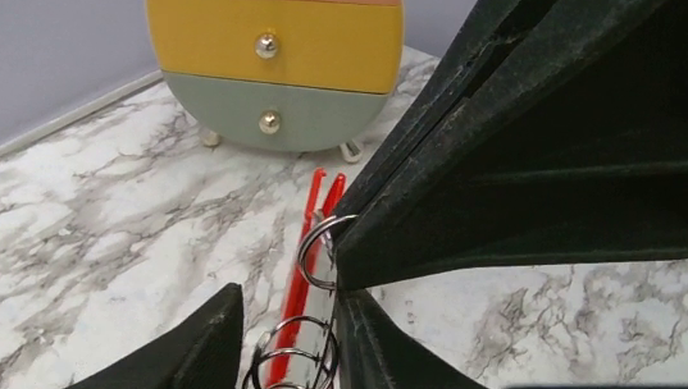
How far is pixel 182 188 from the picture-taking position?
54.4 cm

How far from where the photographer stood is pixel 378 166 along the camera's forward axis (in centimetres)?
12.1

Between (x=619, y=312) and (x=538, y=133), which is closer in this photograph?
(x=538, y=133)

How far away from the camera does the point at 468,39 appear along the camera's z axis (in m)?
0.117

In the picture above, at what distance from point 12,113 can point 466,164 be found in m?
0.633

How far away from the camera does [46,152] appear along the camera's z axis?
1.905ft

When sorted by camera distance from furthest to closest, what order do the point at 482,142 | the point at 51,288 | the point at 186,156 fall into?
the point at 186,156 → the point at 51,288 → the point at 482,142

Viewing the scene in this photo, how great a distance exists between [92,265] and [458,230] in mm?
422

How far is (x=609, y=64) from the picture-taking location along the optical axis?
104mm

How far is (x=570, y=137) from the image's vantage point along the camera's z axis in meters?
0.113

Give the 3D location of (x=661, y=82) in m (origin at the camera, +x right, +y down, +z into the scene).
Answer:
(0.061, -0.021, 0.110)

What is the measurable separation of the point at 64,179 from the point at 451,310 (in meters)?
0.398

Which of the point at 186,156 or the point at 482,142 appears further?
the point at 186,156

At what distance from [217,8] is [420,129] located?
41.0cm

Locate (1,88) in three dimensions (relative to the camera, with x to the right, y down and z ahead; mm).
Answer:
(-368, -114, 581)

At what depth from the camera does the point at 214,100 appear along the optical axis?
0.537 m

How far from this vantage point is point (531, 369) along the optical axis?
1.349 feet

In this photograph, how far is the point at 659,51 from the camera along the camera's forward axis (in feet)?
0.345

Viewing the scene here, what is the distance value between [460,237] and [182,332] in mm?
62

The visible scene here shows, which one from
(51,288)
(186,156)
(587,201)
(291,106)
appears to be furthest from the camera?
(186,156)

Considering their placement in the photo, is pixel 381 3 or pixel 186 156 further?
pixel 186 156

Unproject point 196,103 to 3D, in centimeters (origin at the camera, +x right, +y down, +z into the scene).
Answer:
(-14.5, -8.9, 54.2)

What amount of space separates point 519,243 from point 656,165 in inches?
1.22
